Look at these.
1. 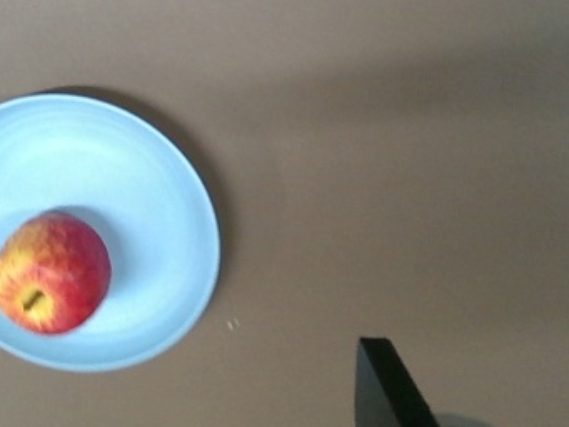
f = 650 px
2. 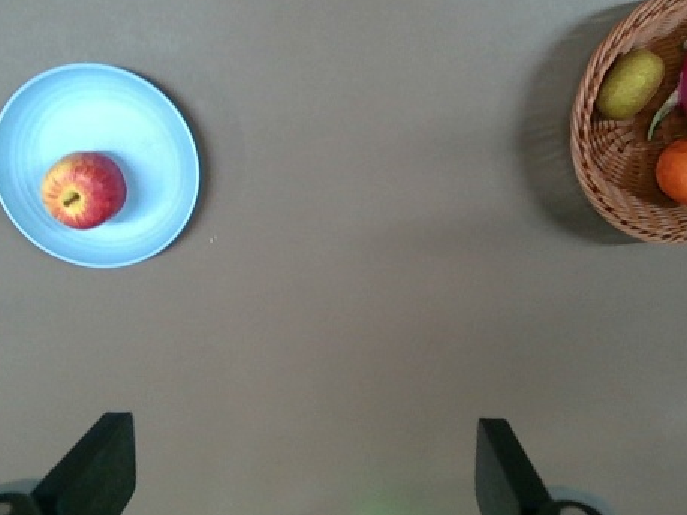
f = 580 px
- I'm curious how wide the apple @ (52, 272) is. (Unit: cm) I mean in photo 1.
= 7.3
